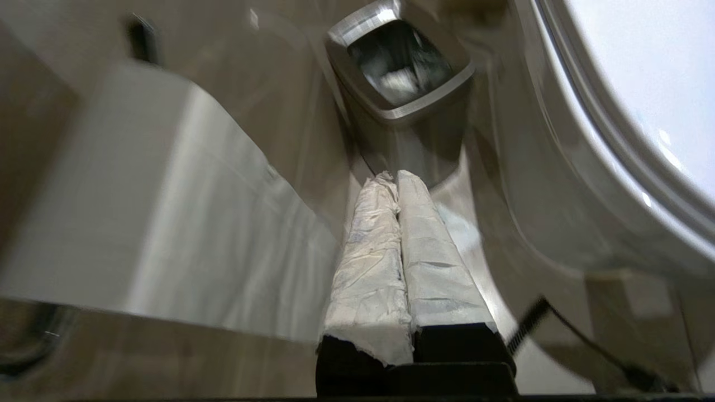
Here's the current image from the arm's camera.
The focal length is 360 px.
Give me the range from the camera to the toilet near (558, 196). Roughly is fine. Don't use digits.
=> fifty-six centimetres
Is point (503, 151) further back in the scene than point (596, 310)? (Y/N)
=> Y
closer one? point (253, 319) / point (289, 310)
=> point (253, 319)
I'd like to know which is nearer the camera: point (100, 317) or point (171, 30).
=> point (100, 317)
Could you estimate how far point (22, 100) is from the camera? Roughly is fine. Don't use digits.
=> eighteen centimetres
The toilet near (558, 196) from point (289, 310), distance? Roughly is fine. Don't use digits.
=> forty-seven centimetres
